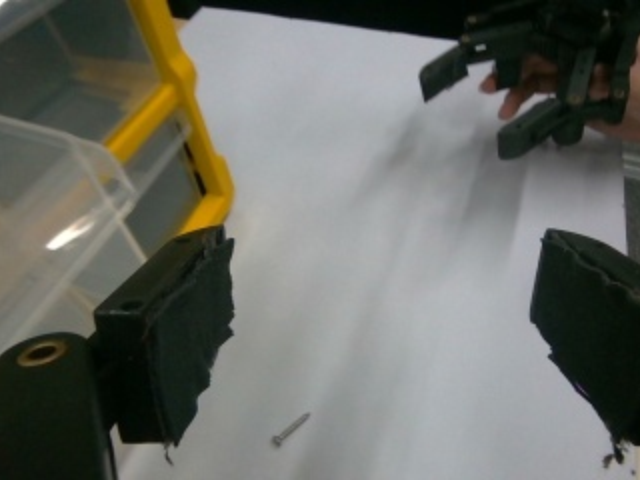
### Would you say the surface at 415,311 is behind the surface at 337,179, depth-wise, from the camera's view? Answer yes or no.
no

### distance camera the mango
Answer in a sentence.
I can't answer that: there isn't a mango in the photo.

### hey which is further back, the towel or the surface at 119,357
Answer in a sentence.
I'd need a view that shows the towel, and this one doesn't.

